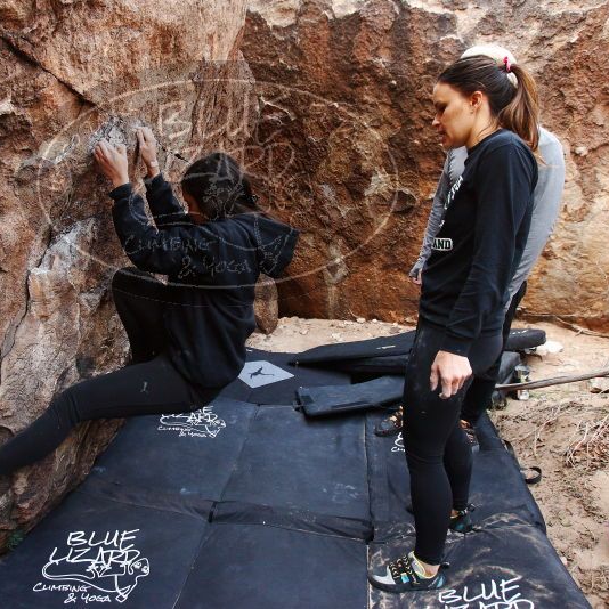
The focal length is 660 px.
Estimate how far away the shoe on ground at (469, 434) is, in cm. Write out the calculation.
Opposite edges: (462, 419), (477, 451)
Physical size ≈ 15.6 cm
Size in the image = √((477 − 462)² + (451 − 419)²) = 35 px
Depth = focal length × physical size ÷ size in the image = 660 × 15.6 ÷ 35 = 294.2 cm
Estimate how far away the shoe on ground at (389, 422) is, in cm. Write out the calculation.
Opposite edges: (375, 434), (402, 411)
Physical size ≈ 16.7 cm
Size in the image = √((402 − 375)² + (434 − 411)²) = 35 px
Depth = focal length × physical size ÷ size in the image = 660 × 16.7 ÷ 35 = 314.9 cm
